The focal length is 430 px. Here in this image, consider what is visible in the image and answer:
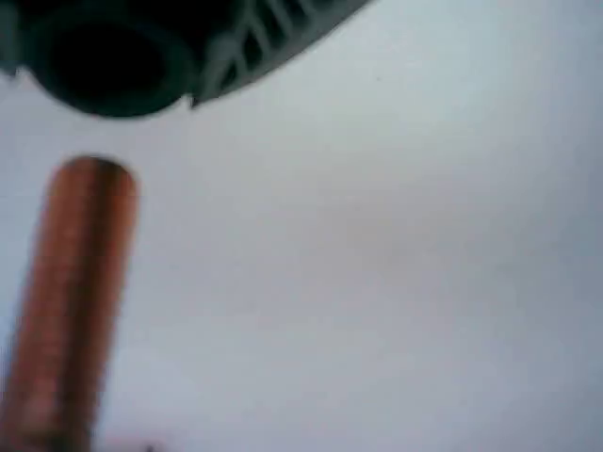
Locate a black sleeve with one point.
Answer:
[95, 66]

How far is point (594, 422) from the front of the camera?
0.196 meters

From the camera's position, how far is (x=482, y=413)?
0.204m
